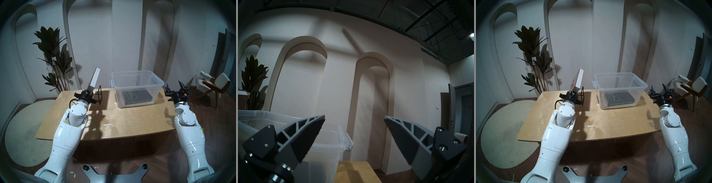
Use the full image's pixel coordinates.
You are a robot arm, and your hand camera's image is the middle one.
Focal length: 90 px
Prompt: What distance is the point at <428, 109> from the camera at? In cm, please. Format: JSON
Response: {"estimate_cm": 201}

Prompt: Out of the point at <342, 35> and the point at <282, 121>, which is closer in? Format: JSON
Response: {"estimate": "point at <282, 121>"}

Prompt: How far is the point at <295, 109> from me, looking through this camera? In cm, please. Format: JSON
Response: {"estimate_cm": 135}

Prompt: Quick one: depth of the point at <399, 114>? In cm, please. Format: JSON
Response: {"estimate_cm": 156}

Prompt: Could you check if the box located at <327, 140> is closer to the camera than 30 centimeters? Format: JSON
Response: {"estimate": false}

